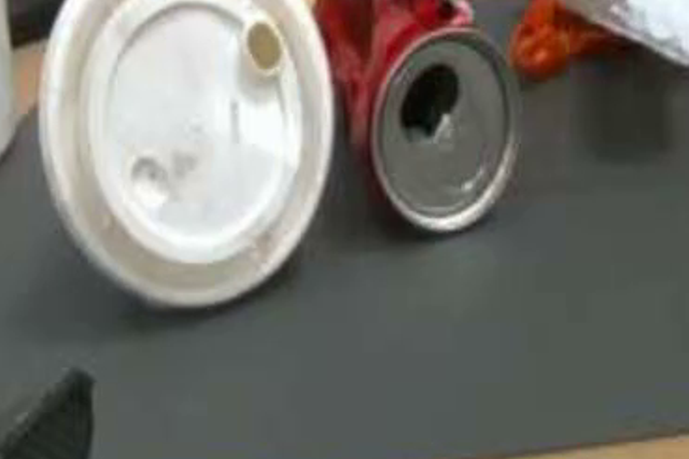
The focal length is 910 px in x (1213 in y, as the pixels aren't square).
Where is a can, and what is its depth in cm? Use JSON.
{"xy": [426, 88], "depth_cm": 30.4}
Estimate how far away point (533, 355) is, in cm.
24.9
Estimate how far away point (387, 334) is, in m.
0.27
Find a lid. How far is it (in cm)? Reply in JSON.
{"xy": [183, 103], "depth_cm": 26.9}
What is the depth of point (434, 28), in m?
0.29
